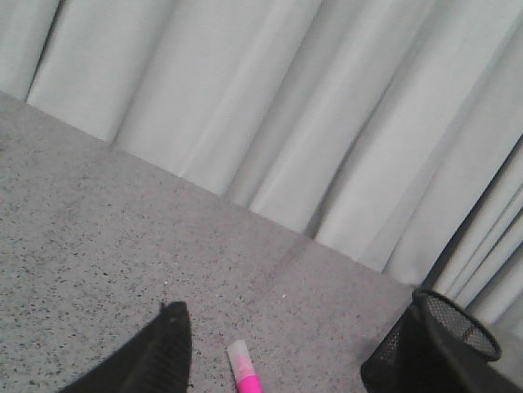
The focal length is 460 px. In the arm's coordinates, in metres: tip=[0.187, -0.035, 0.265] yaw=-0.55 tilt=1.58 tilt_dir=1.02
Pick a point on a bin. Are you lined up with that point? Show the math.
Bin: pixel (419, 359)
Where the gripper would land, going straight down: below the image
Gap right in the image ≈ 0.027 m
Gap up in the image ≈ -0.007 m (measured in the arm's xy plane; from this camera angle, the point appears above the landing spot)
Image right, in the arm's axes = (cos(yaw), sin(yaw)) = (cos(-0.55), sin(-0.55)) = (0.853, -0.523)
Image up, in the arm's axes = (-sin(yaw), cos(yaw)) = (0.523, 0.853)
Move = gap right × image right + gap up × image up = 0.027 × (0.853, -0.523) + (-0.007) × (0.523, 0.853) = (0.019, -0.020) m
Target = tip + move = (0.187, -0.035) + (0.019, -0.020) = (0.206, -0.055) m
Length of the move = √(0.019² + (-0.020)²) = 0.028 m
Lined up (within 0.02 m)? 0.028 ≥ 0.02, so no
